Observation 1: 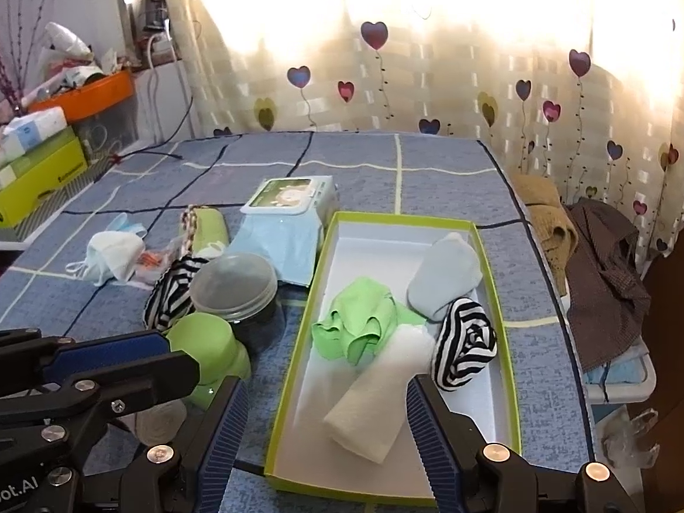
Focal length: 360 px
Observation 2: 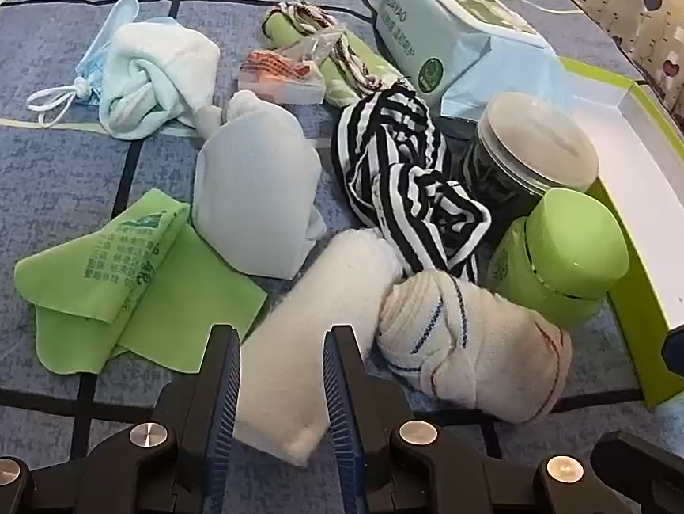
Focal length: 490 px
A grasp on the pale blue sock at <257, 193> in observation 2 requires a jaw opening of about 7 centimetres.
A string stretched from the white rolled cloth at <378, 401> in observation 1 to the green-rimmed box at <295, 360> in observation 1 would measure 7 centimetres.
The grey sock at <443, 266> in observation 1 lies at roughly 29 centimetres from the camera.
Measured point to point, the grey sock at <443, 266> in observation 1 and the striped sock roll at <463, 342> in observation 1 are 7 centimetres apart.
